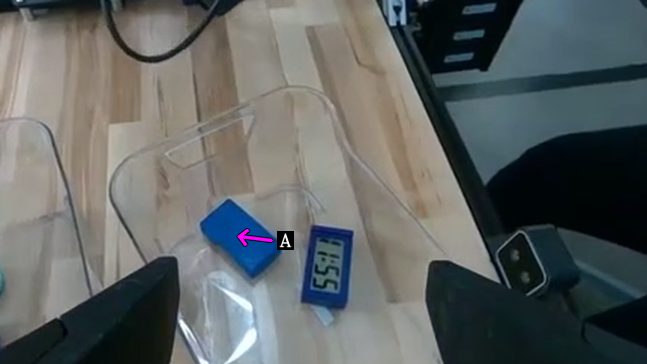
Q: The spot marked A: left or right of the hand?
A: left
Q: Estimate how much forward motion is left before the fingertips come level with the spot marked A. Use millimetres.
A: around 263 millimetres
